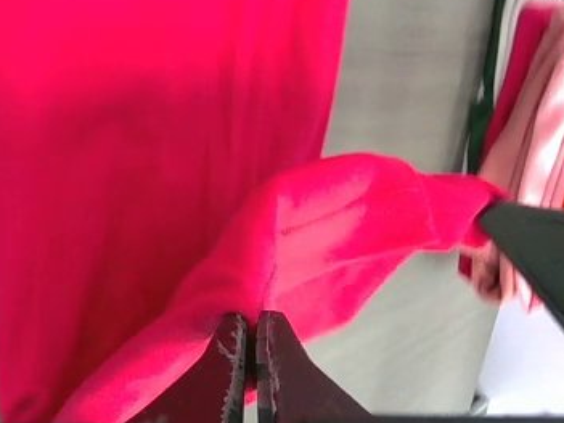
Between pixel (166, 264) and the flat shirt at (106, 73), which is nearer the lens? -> the flat shirt at (106, 73)
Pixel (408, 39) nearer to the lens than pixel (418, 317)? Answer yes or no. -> yes
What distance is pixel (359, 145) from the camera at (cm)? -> 36.9cm
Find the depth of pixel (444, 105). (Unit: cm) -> 44.0cm
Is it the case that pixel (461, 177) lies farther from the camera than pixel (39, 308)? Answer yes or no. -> yes
